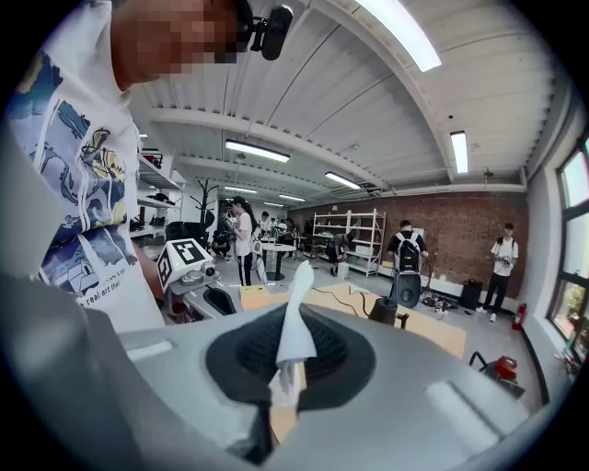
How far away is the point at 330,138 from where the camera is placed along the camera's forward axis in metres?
2.16

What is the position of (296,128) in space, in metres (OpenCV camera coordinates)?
(0.011, -1.764, 1.981)

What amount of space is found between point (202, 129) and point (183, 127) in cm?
37.2

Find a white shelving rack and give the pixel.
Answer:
[360, 230]

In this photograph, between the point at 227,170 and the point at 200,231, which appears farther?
the point at 227,170

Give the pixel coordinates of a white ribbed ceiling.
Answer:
(330, 100)

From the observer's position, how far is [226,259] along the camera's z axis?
3.97 metres

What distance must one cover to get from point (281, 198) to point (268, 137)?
356.0 centimetres

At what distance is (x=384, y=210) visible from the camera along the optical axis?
3.91 meters

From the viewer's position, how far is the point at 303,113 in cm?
162.5

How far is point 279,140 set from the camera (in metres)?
2.10

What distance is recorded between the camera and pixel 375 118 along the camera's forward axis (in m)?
1.44

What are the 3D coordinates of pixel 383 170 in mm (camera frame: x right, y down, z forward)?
(2175, -1586, 2950)

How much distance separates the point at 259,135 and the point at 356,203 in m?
4.12

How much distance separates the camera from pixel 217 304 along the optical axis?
0.21 m

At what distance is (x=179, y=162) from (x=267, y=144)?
259.9cm

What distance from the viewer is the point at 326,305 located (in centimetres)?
80.1

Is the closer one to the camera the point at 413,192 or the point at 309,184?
the point at 413,192

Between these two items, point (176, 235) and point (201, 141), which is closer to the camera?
point (176, 235)
